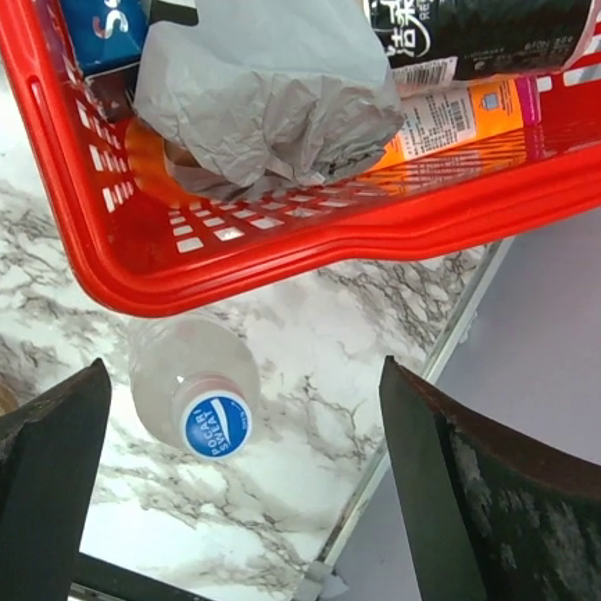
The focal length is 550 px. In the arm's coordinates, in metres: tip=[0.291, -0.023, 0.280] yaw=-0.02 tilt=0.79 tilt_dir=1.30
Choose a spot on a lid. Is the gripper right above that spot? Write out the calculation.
Lid: at (211, 407)
Going straight down, the gripper lands at: (186, 314)
Error right in the picture ≈ 0.001 m
Error up in the picture ≈ -0.026 m
Picture right, in the arm's axes = (cos(yaw), sin(yaw)) = (cos(-0.02), sin(-0.02)) = (1.000, -0.020)
Picture up, in the arm's axes = (-sin(yaw), cos(yaw)) = (0.020, 1.000)
Move = error right * picture right + error up * picture up = 0.001 * (1.000, -0.020) + (-0.026) * (0.020, 1.000) = (0.000, -0.026) m
Target = tip + move = (0.291, -0.023) + (0.000, -0.026) = (0.291, -0.049) m
Distance to move = sqrt(0.000^2 + (-0.026)^2) = 0.026 m
Lined up (within 0.02 m)? 0.026 >= 0.02, so no
